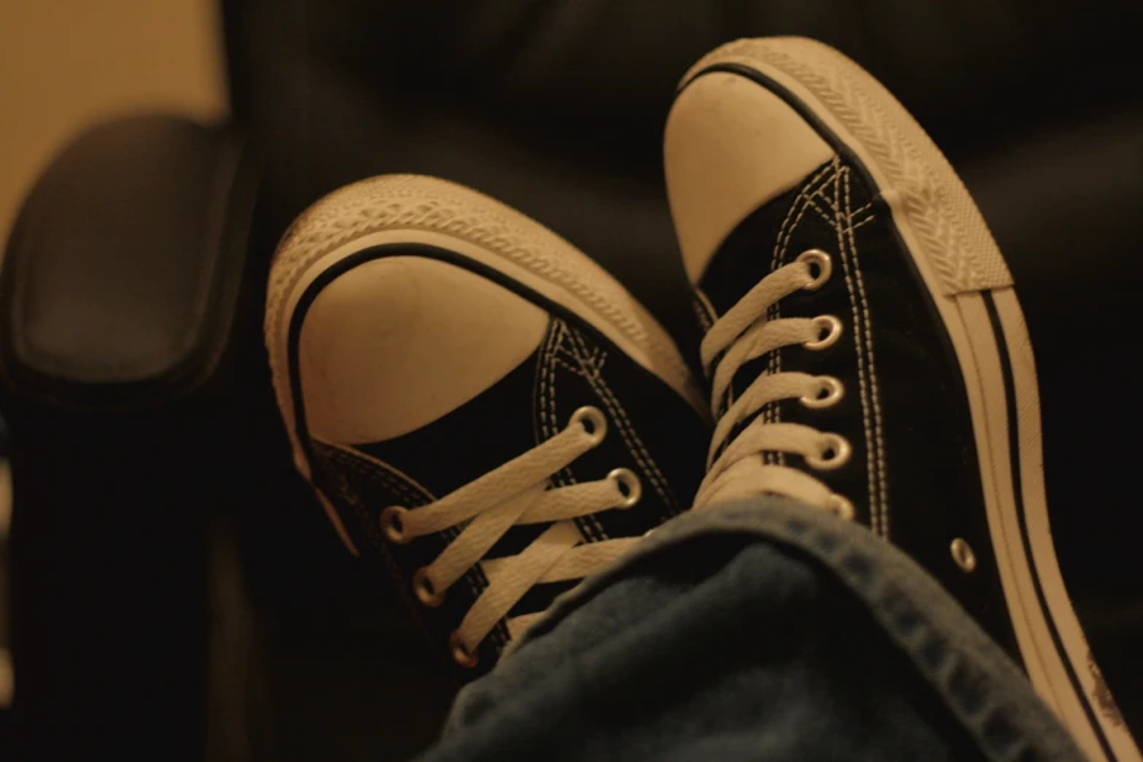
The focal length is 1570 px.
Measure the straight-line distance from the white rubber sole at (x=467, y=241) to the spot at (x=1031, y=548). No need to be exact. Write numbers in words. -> Twenty centimetres
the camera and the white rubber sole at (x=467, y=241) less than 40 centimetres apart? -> No
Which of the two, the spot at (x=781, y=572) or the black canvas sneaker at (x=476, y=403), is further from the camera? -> The black canvas sneaker at (x=476, y=403)
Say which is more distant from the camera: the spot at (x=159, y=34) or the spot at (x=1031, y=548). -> The spot at (x=159, y=34)
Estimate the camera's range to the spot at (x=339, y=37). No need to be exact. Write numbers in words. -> Fifty centimetres
